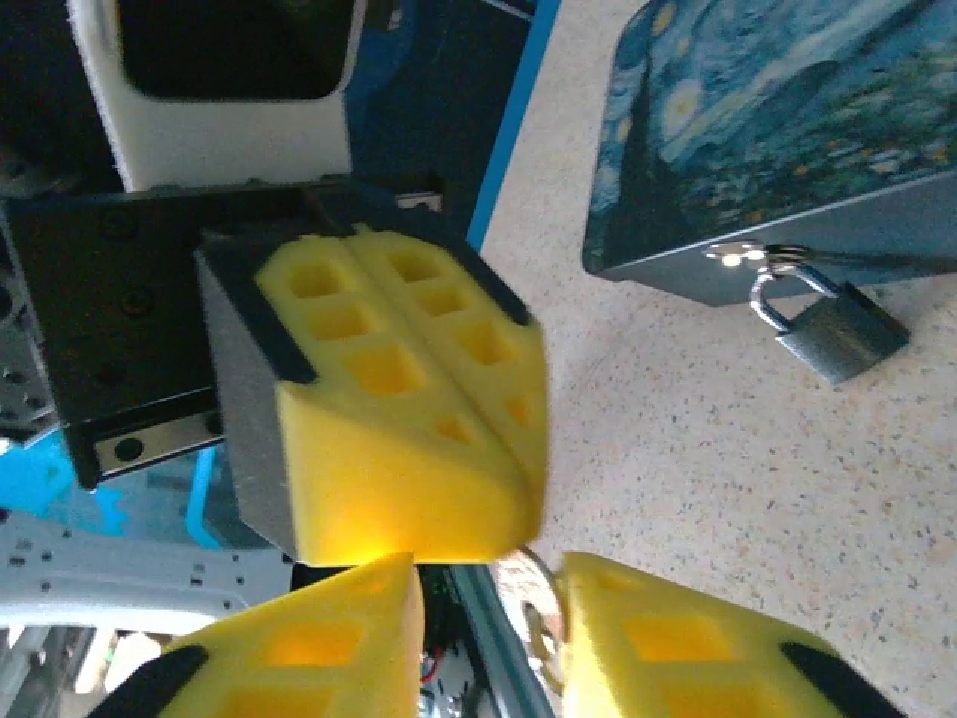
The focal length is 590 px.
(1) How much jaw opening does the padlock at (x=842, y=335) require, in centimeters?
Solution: About 3.2 centimeters.
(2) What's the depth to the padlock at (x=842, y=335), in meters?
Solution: About 0.205 meters.
